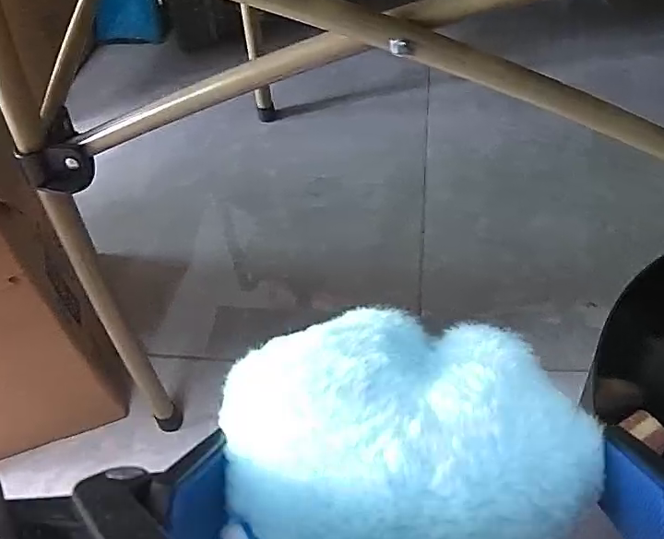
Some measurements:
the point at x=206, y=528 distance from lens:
113 mm.
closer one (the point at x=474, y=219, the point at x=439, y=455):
The point at x=439, y=455.
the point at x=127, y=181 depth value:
817 mm.
